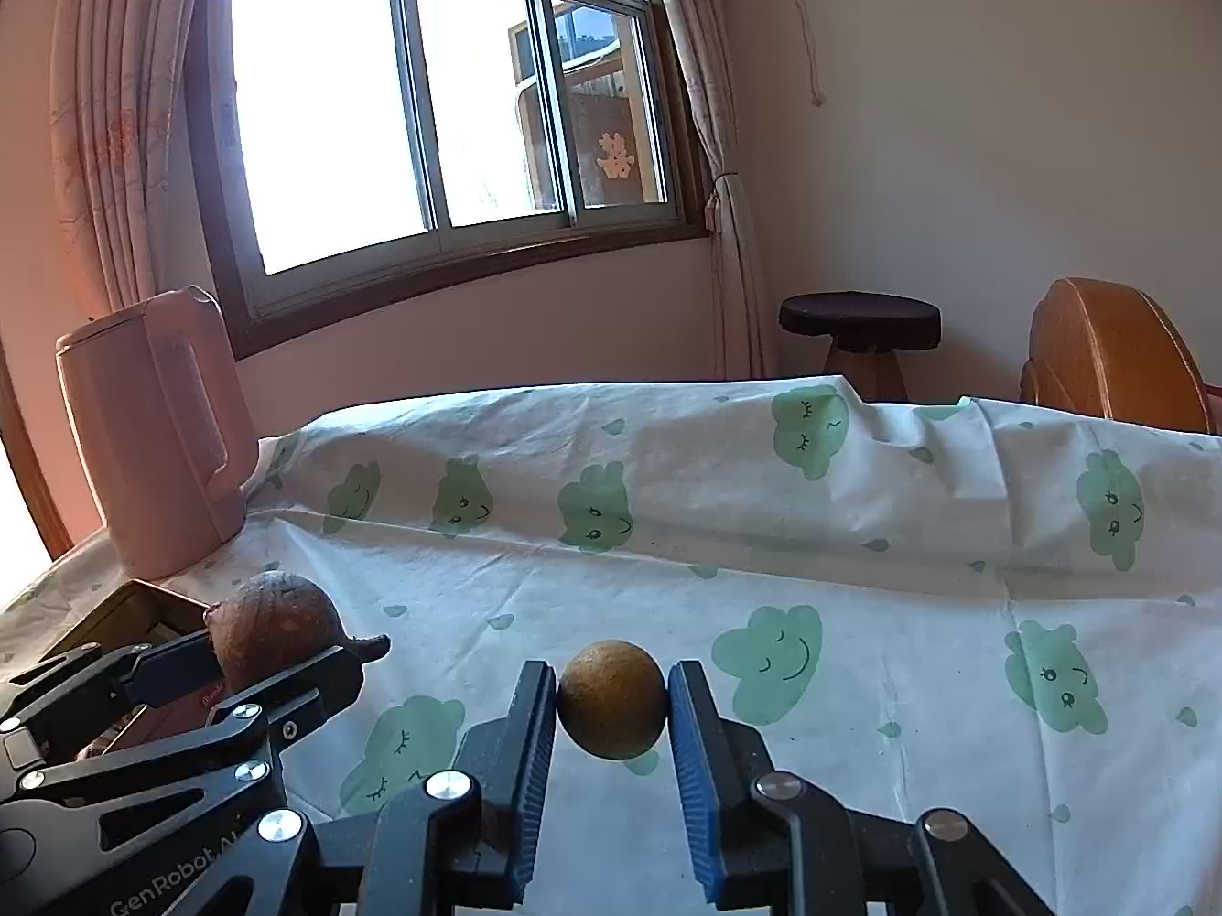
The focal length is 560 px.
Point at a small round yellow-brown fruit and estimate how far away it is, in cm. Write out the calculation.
Location: (611, 688)
Edges: (612, 641), (612, 759)
Size in the image = 759 - 641 = 118 px
Real size: about 2.6 cm
Depth = focal length * real size / size in the image = 560 * 2.6 / 118 = 12.3 cm
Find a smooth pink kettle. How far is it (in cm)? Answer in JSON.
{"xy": [149, 379], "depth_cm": 30.5}
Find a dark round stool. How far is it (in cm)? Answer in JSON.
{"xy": [866, 325], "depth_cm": 161.6}
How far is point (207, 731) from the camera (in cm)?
10.0
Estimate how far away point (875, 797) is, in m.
0.15
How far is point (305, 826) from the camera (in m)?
0.06
